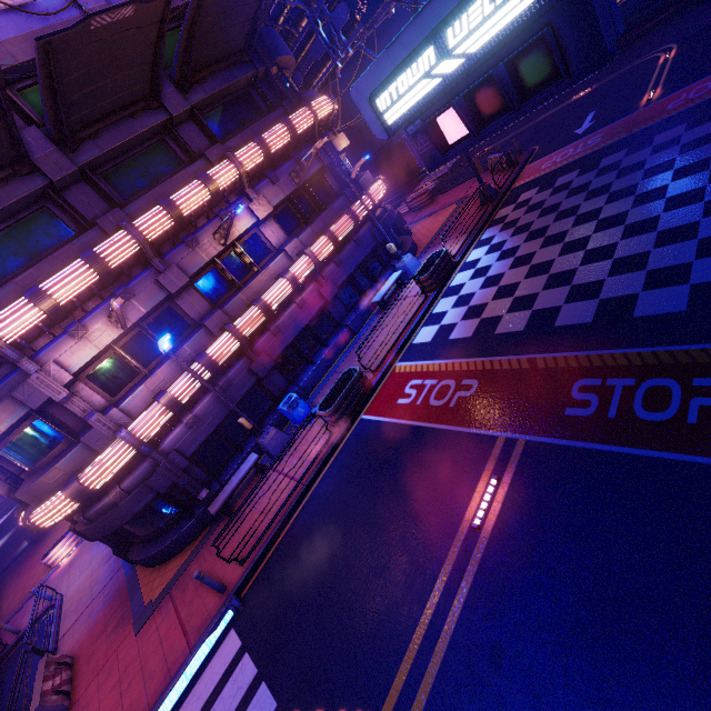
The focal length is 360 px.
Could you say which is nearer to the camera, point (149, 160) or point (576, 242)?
point (576, 242)

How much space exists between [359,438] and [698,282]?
964 centimetres

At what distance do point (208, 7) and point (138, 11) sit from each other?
3119 millimetres

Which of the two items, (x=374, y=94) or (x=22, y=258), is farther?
(x=22, y=258)

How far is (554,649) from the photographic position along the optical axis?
16.9 ft

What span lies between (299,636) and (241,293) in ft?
38.6

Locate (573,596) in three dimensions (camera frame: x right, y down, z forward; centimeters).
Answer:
(335, 369, 545)

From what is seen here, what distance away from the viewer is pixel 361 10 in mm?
17578

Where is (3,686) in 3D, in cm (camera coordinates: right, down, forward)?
(-1486, 1397, 1502)

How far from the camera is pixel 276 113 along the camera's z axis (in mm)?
16312

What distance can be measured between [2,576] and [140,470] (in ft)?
95.8

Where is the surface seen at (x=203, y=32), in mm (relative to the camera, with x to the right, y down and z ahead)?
(-5339, -11362, 12516)

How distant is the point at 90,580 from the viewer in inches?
663

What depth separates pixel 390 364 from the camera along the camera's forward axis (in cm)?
1401

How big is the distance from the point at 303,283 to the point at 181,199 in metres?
5.67

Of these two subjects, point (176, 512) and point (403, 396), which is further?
point (176, 512)

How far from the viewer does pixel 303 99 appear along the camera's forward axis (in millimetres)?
17281

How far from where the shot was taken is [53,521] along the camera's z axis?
37.6ft

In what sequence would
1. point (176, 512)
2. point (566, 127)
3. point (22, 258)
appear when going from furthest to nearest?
point (566, 127), point (176, 512), point (22, 258)

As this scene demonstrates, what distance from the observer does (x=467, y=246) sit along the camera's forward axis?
1756cm

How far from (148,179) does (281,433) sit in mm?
11082

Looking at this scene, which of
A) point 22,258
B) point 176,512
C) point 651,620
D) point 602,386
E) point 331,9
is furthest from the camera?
point 331,9

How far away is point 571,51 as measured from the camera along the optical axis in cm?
379
